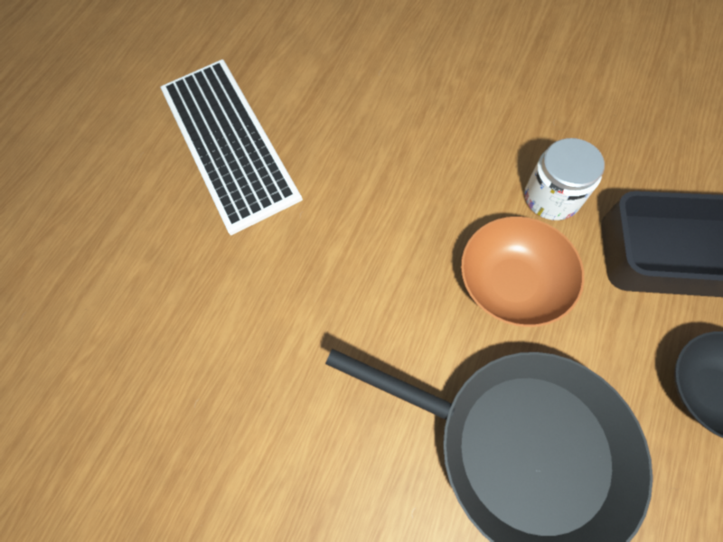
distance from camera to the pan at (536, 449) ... 0.57 metres.
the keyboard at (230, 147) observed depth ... 0.77 metres.
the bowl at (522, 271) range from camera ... 0.66 metres.
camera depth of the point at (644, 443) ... 0.52 metres.
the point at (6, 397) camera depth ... 0.64 metres.
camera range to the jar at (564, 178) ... 0.61 metres.
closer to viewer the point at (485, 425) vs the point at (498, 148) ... The point at (485, 425).
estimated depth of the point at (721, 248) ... 0.65 metres.
